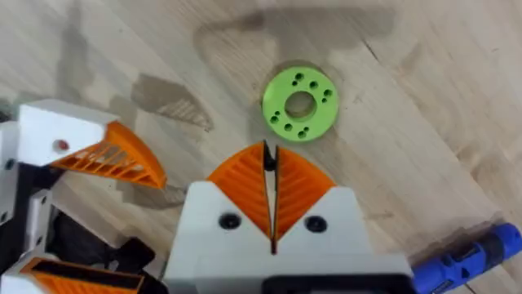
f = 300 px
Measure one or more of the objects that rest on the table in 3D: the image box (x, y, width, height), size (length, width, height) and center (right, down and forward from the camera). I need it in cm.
green round disc: [262, 67, 76, 75], [8.7, 8.4, 2.1], [4.6, -5.1, 35.3] cm

